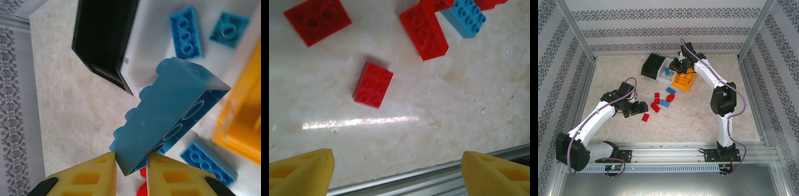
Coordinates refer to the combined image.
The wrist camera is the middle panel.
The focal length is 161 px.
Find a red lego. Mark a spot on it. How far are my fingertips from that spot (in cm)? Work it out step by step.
Where the fingertips would meet: pixel (398, 158), depth ≈ 9.4 cm
Red lego: pixel (373, 84), depth ≈ 18.4 cm
Ahead = object depth - fingertip depth = 18.4 - 9.4 = 9.0 cm
Right of the fingertips ≈ -2.8 cm
Down from the fingertips ≈ -5.1 cm
Straight-line distance = √(ahead² + right² + down²) = √(9.0² + (-2.8)² + (-5.1)²) = 10.7 cm
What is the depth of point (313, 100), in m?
0.183
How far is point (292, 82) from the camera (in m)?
0.169
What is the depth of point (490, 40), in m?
0.261
